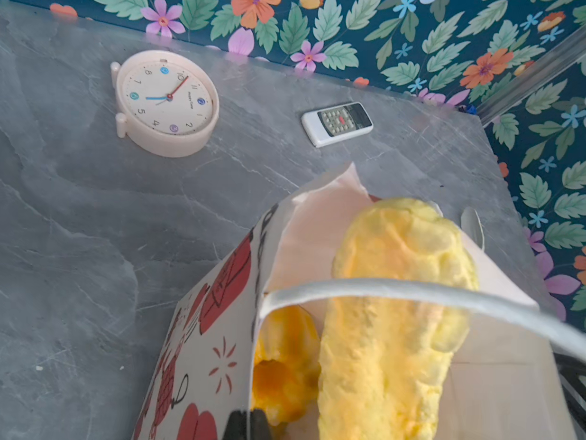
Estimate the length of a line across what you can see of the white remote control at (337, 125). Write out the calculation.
True size: about 5.5 cm
Opposite edges: (332, 107), (342, 140)
Size in the image = sqrt((342 - 332)^2 + (140 - 107)^2) = 34 px
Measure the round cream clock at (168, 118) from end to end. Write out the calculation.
True size: about 13.2 cm
Opposite edges: (161, 50), (172, 156)
Size in the image = sqrt((172 - 161)^2 + (156 - 50)^2) = 107 px
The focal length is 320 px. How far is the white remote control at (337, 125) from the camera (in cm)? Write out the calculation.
Depth = focal length * true size / size in the image = 320 * 5.5 / 34 = 51.8 cm
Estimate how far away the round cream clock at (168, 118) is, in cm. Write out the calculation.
Depth = focal length * true size / size in the image = 320 * 13.2 / 107 = 39.5 cm
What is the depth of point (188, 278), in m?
0.36
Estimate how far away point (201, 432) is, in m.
0.12
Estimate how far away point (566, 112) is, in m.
0.61
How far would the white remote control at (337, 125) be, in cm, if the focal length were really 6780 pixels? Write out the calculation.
Depth = focal length * true size / size in the image = 6780 * 5.5 / 34 = 1096.8 cm
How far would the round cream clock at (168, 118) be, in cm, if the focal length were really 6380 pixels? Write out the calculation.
Depth = focal length * true size / size in the image = 6380 * 13.2 / 107 = 787.1 cm
